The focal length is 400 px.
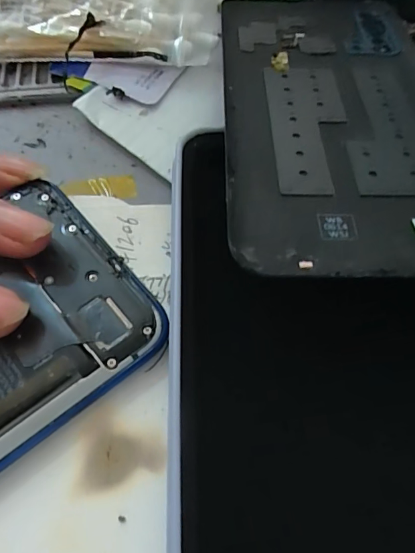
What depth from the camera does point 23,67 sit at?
181 mm

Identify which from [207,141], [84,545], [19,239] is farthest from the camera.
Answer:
[207,141]

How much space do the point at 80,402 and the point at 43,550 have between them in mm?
36

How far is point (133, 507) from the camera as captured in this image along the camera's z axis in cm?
9.3

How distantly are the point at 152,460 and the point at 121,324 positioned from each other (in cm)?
3.8

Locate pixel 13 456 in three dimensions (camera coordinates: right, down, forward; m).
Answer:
(-0.050, 0.046, 0.095)

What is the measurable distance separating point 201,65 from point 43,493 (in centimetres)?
16.0

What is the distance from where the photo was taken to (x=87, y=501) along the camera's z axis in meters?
0.094

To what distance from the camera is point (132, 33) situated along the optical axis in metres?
0.174

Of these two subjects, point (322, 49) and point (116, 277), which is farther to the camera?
point (322, 49)

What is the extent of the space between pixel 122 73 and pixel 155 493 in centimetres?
15.5

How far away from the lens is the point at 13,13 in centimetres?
18.1

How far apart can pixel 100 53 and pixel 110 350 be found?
127mm

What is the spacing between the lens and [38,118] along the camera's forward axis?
0.168 m

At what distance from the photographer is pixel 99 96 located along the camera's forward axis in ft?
0.553

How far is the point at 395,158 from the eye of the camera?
0.127 m

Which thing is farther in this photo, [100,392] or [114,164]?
[114,164]

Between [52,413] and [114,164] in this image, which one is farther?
[114,164]

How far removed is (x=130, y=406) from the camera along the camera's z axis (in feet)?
0.351

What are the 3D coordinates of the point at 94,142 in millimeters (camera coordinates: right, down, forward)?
(-44, -50, 163)

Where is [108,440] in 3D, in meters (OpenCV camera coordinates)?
(-0.027, 0.045, 0.102)

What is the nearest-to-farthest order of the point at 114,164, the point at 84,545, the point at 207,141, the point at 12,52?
1. the point at 84,545
2. the point at 207,141
3. the point at 114,164
4. the point at 12,52

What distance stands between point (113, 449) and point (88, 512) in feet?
0.054
